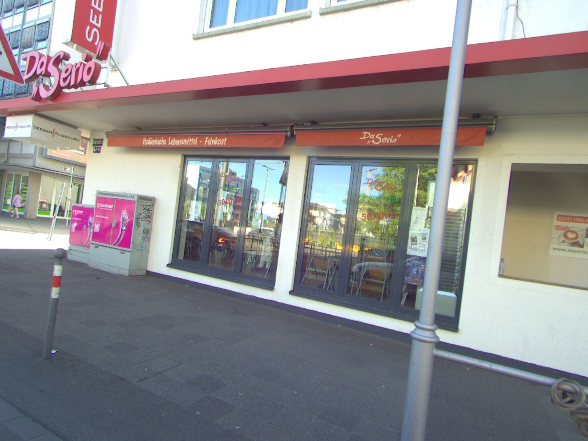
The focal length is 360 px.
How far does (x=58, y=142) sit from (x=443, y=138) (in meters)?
9.51

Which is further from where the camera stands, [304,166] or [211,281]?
[211,281]

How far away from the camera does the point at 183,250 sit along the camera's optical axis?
804 cm

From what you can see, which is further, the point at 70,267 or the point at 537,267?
the point at 70,267

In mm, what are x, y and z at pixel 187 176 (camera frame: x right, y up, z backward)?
(-2338, 914, -7815)

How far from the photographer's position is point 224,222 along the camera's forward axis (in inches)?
523

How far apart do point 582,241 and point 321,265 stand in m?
4.39

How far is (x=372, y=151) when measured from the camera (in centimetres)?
599

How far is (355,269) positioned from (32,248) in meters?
9.50

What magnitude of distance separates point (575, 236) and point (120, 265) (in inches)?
341

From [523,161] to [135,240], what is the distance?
23.2 feet

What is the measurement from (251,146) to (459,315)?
427 cm

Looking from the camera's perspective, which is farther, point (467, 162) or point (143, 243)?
point (143, 243)

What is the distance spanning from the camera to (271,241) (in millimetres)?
8559

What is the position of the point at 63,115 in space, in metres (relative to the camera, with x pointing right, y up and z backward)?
(-5.33, 2.32, -8.14)

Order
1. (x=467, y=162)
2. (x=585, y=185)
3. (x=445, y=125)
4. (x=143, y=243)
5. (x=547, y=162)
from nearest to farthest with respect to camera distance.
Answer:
(x=445, y=125), (x=547, y=162), (x=467, y=162), (x=585, y=185), (x=143, y=243)

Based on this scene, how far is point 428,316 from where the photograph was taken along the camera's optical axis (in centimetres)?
545

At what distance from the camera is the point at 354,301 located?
595 cm

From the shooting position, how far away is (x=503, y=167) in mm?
5205

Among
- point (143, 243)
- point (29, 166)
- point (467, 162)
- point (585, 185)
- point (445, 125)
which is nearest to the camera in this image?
point (445, 125)

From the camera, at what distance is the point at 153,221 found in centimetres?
802

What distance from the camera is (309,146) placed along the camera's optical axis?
6049 mm

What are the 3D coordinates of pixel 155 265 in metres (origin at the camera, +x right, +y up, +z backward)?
(-3.11, -0.97, -7.93)
